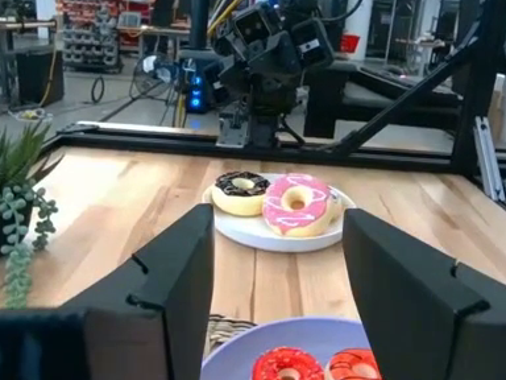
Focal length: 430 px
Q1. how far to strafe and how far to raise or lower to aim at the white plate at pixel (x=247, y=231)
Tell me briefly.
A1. It needs 11mm left and 188mm down.

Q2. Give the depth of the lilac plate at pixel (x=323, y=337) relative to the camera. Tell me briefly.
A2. 314mm or so.

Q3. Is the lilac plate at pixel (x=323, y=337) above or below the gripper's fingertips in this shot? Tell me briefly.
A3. In the shot, the lilac plate at pixel (x=323, y=337) is below the gripper's fingertips.

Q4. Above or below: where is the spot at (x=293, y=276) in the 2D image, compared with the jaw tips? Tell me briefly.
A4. The spot at (x=293, y=276) appears below the jaw tips in the 2D image.

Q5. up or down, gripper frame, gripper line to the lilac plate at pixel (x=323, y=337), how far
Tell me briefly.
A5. That's 180mm down, gripper frame.

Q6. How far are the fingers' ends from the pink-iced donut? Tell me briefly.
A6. 432mm away.

